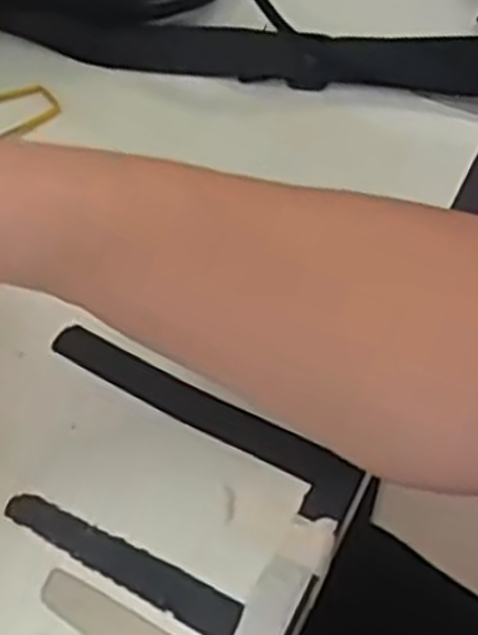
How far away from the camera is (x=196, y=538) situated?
0.34 metres

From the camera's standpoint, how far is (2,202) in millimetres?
265

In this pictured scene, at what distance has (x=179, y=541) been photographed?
0.33m

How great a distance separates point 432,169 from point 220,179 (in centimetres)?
16.2

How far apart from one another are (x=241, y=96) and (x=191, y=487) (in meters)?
0.20

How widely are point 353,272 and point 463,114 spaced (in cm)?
16.7

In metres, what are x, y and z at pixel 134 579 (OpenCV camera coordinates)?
(-0.035, 0.085, 0.327)

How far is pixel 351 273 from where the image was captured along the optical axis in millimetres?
311

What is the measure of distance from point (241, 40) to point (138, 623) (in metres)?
0.27

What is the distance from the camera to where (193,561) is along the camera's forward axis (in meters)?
0.33

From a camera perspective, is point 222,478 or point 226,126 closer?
point 222,478

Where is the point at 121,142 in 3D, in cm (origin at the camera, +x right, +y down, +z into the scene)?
(-5.5, -8.2, 44.3)

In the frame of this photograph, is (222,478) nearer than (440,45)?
Yes

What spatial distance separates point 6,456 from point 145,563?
0.07 metres

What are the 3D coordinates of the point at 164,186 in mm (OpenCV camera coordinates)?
(-23, -40, 288)

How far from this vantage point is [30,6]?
456 mm

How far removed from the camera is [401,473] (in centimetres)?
33.1

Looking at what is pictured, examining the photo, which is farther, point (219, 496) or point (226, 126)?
point (226, 126)

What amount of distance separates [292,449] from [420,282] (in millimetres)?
76

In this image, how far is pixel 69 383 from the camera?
0.37 metres

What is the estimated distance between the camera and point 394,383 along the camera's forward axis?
12.61 inches
